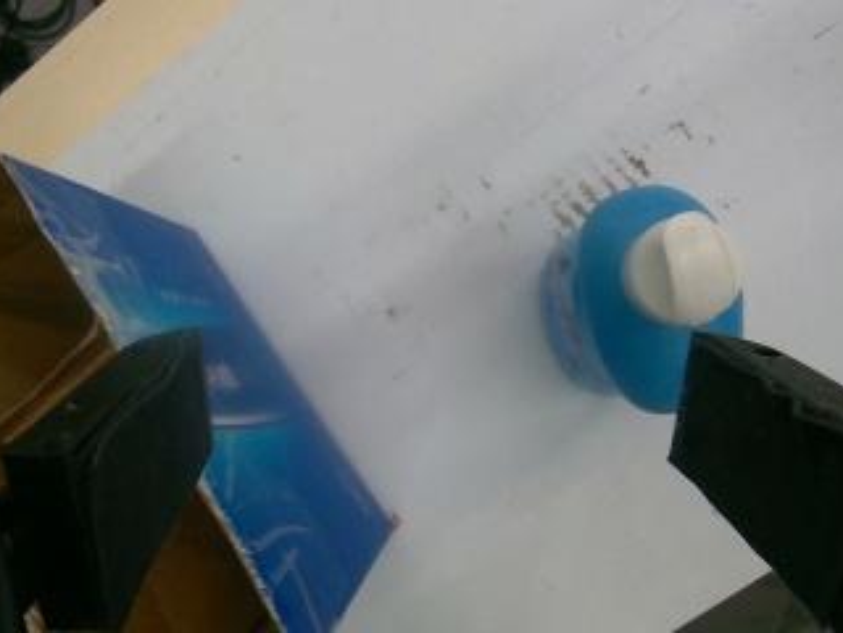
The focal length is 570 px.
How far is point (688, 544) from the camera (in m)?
0.342
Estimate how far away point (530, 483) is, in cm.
35.9
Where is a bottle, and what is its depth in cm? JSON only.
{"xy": [644, 272], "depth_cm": 17.2}
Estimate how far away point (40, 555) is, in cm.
6.2
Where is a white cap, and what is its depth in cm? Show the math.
Position in the image: (683, 265)
Edges: (645, 232), (723, 310)
Size in pixels = √((723 − 645)² + (310 − 232)²) = 110 px
Actual size ≈ 3.3 cm
Depth = focal length × actual size ÷ size in pixels = 570 × 3.3 ÷ 110 = 17.1 cm
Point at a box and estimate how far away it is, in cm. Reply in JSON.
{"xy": [38, 275], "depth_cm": 34.0}
